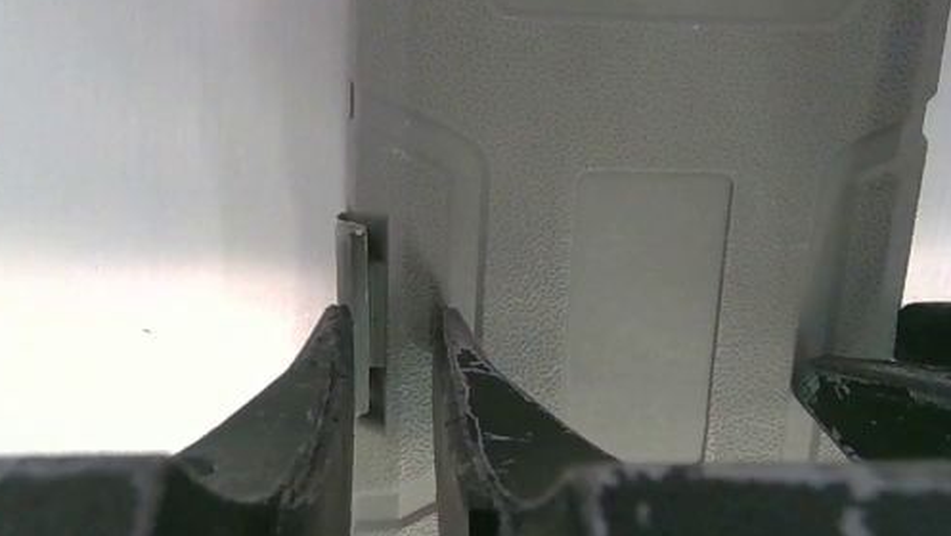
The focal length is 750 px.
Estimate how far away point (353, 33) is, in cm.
13.4
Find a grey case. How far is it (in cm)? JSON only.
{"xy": [645, 35], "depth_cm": 13.3}
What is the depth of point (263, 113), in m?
0.18
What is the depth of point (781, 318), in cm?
14.6
